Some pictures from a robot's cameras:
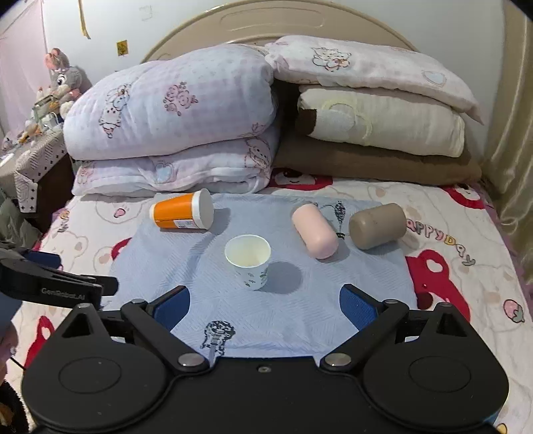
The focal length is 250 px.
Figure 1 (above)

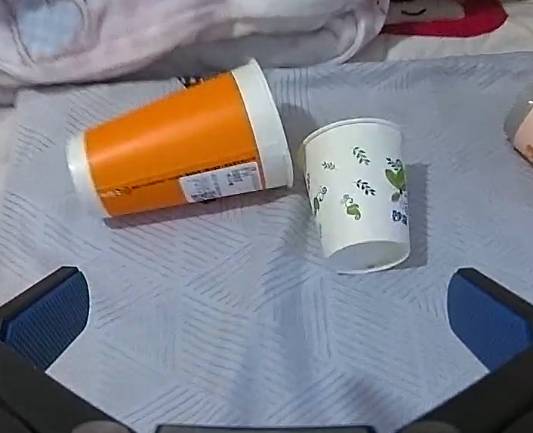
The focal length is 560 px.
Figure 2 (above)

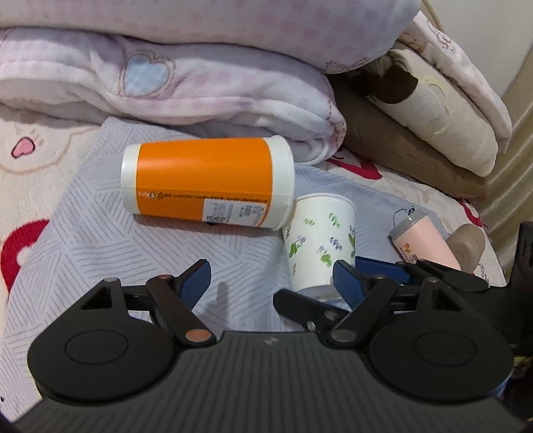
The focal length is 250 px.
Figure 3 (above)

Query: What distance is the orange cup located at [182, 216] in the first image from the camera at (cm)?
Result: 49.3cm
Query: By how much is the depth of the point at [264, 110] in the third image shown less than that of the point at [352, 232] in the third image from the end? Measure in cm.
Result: 19.4cm
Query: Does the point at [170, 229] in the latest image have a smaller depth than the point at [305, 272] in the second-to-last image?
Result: yes
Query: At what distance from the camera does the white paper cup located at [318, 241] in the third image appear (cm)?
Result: 19.0cm
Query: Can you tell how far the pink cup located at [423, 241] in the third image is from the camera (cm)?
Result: 26.2cm
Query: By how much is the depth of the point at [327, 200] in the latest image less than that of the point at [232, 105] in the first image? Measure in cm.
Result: 25.6cm
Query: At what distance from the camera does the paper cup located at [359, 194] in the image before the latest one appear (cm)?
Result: 32.0cm
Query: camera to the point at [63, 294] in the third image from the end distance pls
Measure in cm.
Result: 13.1cm
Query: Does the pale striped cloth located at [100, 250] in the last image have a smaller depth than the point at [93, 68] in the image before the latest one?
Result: yes
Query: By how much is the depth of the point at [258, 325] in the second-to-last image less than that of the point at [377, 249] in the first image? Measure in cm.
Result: 12.9cm
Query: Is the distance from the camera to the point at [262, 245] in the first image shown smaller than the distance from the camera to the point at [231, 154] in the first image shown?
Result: yes
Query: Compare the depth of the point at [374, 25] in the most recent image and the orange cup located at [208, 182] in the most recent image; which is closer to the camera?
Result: the orange cup located at [208, 182] in the most recent image
